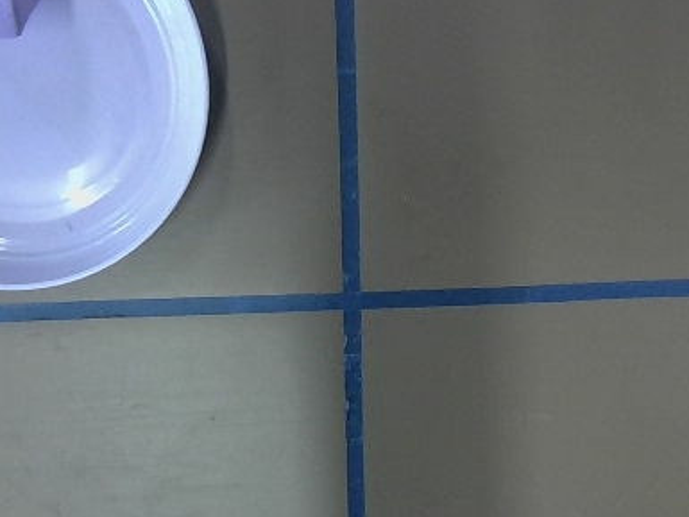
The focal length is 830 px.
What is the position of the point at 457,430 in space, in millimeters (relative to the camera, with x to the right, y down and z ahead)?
(65, 99, 469)

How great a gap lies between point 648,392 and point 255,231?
243mm

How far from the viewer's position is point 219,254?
0.45 metres

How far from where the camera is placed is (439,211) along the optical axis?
1.472 feet

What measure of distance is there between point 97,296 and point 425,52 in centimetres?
21.6

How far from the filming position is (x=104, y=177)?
43.4 centimetres

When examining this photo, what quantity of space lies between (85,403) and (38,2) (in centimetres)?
20.9

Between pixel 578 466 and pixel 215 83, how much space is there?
29.7cm

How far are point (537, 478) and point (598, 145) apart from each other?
194 millimetres

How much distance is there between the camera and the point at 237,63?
1.414 ft

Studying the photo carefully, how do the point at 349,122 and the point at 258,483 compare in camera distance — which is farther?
the point at 258,483

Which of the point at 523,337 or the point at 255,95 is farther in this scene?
the point at 523,337

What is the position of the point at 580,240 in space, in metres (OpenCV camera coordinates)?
(0.131, -0.010, 0.455)

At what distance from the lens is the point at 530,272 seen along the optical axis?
0.46 meters

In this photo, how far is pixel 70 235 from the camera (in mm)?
434

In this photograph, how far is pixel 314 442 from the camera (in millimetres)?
466

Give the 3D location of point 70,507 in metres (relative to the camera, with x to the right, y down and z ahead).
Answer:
(-0.155, 0.141, 0.465)

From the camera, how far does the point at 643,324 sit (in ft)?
1.52

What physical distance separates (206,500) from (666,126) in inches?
12.96

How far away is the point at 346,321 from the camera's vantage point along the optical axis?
17.94 inches
